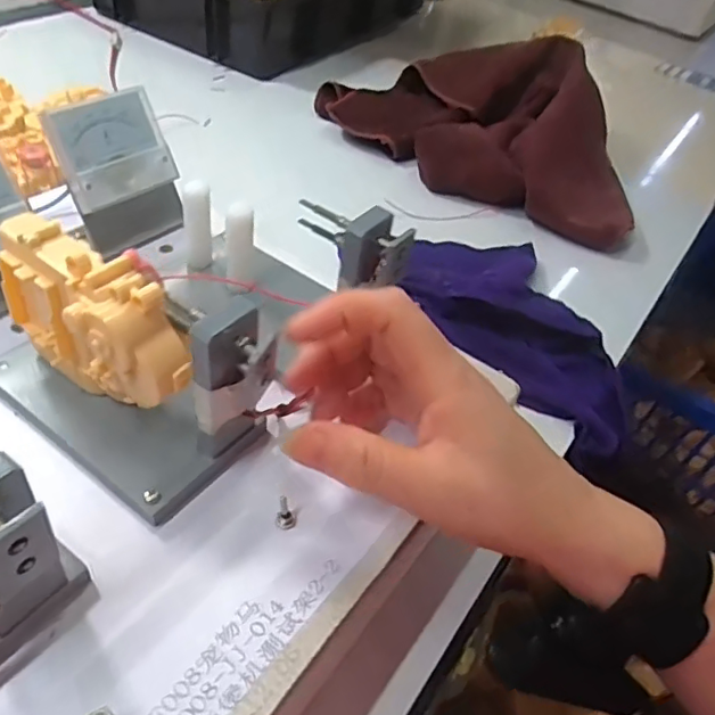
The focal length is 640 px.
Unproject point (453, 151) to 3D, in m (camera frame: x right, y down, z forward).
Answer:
(0.090, -0.193, 0.598)

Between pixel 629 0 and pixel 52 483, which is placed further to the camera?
pixel 629 0

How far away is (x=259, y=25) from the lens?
0.71m

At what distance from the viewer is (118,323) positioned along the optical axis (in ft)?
0.78

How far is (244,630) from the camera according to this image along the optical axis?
23.9 centimetres

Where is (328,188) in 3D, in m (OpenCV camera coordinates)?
(-0.027, -0.157, 0.590)

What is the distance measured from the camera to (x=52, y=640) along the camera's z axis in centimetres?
22.6

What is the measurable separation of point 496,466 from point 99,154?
278 millimetres

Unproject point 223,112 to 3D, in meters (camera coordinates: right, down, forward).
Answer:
(-0.140, -0.256, 0.664)

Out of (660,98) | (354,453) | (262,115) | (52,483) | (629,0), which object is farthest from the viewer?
(629,0)

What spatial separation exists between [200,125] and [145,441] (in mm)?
449

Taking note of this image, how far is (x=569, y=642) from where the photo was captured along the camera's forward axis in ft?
0.91

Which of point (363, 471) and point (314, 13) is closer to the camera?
point (363, 471)

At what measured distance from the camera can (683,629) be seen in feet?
0.84

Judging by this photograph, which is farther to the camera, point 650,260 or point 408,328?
point 650,260

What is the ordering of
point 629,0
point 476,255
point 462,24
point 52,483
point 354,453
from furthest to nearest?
point 462,24, point 629,0, point 476,255, point 52,483, point 354,453

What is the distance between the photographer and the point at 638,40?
1.07 meters

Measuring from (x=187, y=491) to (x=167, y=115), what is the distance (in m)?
0.48

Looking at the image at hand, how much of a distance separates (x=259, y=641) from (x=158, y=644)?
3.6 centimetres

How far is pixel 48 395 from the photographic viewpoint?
0.958 ft

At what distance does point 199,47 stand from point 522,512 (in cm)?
71.1

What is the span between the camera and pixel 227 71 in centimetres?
74.8

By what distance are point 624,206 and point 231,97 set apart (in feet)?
1.40
